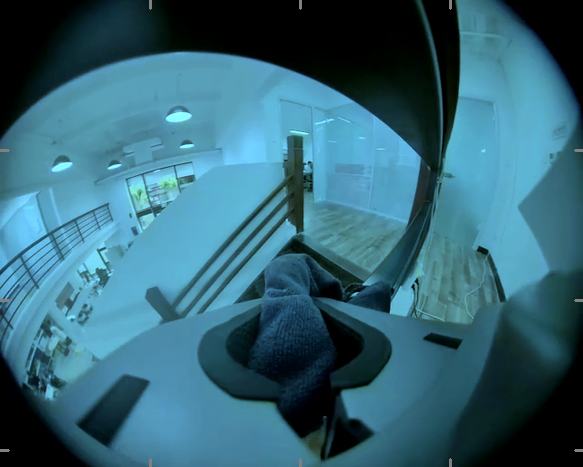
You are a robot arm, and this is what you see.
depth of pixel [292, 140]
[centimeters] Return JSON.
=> {"estimate_cm": 143}
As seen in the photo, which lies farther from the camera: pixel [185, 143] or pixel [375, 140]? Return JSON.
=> {"estimate": "pixel [185, 143]"}
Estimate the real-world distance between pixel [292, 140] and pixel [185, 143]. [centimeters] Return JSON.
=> {"estimate_cm": 516}
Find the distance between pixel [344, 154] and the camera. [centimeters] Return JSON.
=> {"estimate_cm": 288}
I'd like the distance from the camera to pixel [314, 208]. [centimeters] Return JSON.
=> {"estimate_cm": 311}
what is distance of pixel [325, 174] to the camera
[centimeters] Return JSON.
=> {"estimate_cm": 349}
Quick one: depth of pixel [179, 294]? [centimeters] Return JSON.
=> {"estimate_cm": 131}
